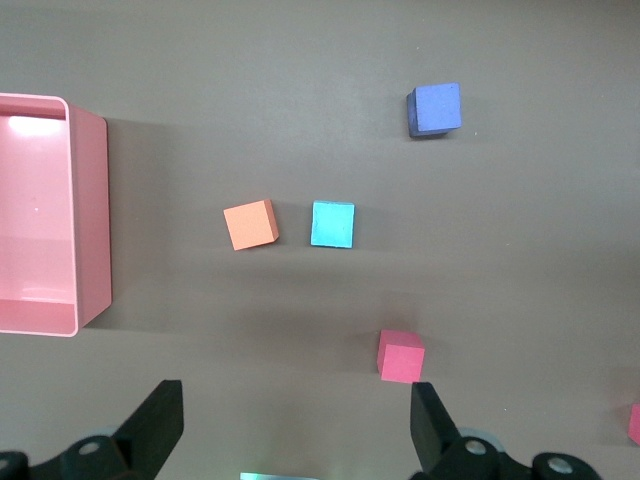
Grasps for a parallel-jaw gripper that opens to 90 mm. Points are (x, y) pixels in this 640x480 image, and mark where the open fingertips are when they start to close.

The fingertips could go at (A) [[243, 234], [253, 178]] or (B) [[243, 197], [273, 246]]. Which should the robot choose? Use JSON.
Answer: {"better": "B", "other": "finger_hits_object"}

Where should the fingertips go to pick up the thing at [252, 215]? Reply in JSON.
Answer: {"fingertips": [[226, 228], [279, 211]]}

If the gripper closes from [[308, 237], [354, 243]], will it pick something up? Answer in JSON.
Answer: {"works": true}

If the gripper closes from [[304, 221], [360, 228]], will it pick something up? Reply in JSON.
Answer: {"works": true}

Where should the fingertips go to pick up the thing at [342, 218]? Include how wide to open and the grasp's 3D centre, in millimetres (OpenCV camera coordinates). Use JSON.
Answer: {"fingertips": [[306, 221], [358, 224]], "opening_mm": 77, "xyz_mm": [13, -32, 573]}

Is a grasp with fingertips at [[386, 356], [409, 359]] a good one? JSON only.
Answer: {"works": false, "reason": "too_narrow"}

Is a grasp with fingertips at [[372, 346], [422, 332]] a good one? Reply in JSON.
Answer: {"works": true}

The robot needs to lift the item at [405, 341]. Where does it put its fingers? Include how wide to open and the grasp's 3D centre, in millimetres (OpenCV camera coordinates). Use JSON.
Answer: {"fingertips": [[375, 370], [420, 336]], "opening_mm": 90, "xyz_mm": [118, 173, 612]}

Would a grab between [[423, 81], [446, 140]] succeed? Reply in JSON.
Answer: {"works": true}

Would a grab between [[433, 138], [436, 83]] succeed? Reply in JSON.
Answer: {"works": true}

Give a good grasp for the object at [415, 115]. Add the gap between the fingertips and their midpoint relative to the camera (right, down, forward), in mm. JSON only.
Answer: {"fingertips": [[429, 141], [440, 79]], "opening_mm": 85, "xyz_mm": [159, -190, 549]}

